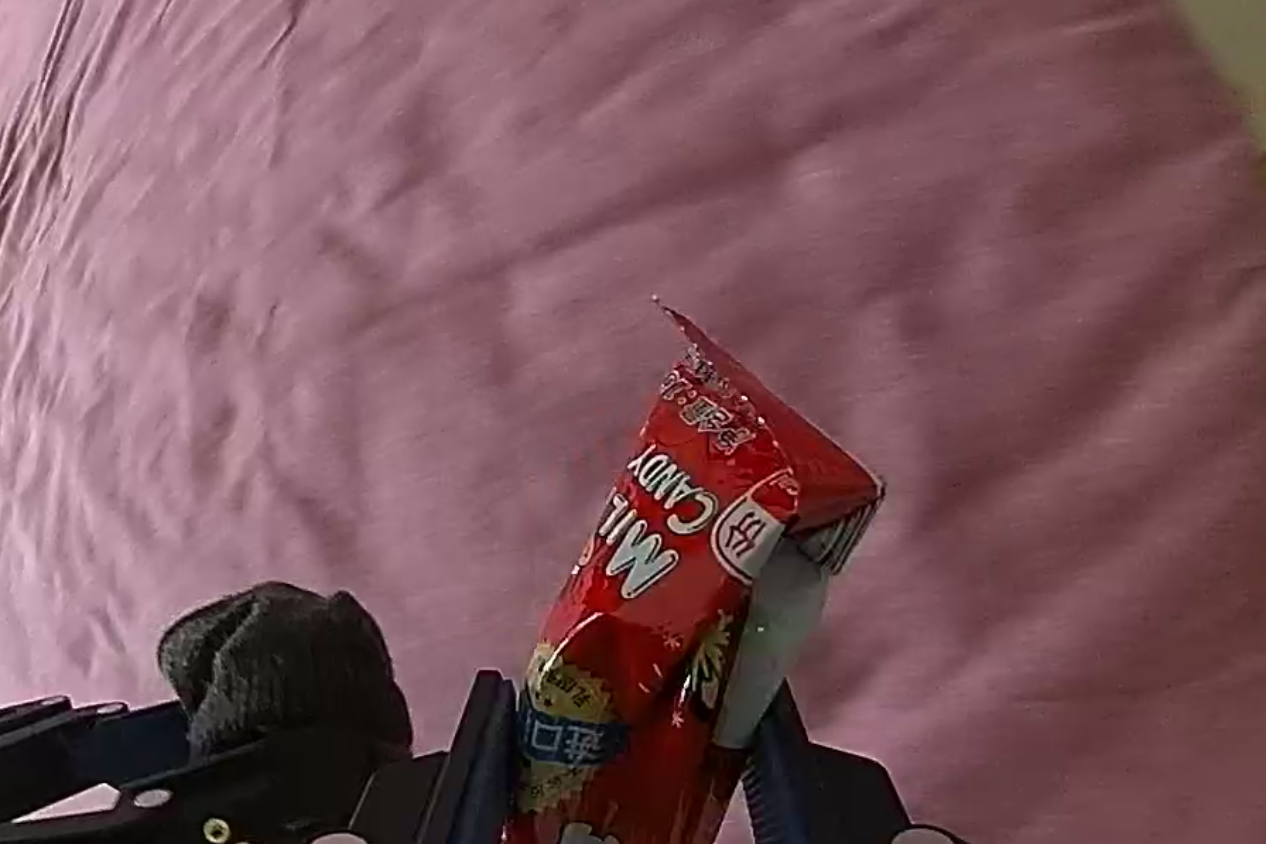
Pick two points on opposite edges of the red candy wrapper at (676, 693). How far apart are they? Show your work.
Real size: about 2.9 cm
Edge pixels: (541, 637), (755, 726)
Apparent size = sqrt((755 - 541)^2 + (726 - 637)^2) = 232 px
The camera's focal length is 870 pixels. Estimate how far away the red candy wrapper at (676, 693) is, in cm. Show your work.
Depth = focal length * real size / apparent size = 870 * 2.9 / 232 = 10.9 cm
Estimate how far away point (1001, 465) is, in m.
0.226
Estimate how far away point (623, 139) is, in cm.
29.0
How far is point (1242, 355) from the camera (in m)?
0.201
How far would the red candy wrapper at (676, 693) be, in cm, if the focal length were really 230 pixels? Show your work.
Depth = focal length * real size / apparent size = 230 * 2.9 / 232 = 2.9 cm
